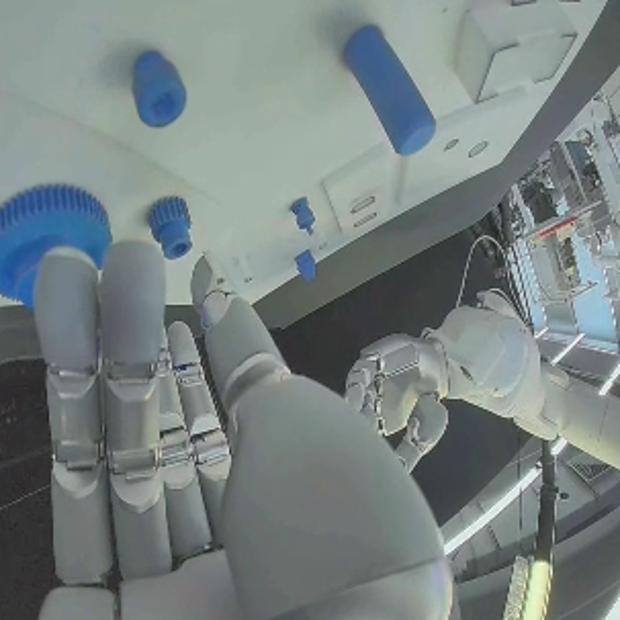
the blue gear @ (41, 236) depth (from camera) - 80 mm
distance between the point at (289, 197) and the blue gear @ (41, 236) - 152 mm
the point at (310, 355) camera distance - 1125 mm
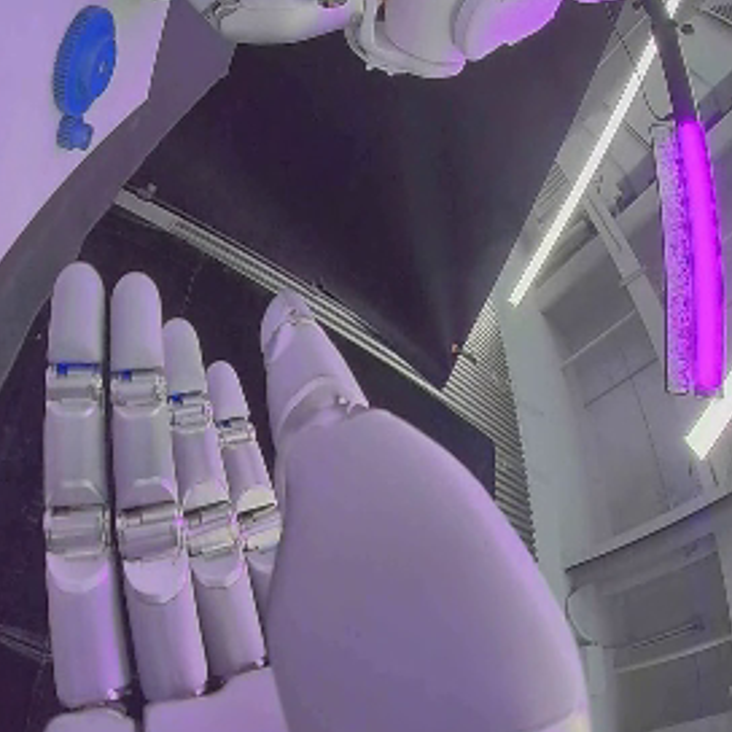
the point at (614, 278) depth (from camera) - 2719 mm
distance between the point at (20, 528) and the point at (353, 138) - 1196 mm
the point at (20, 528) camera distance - 457 mm
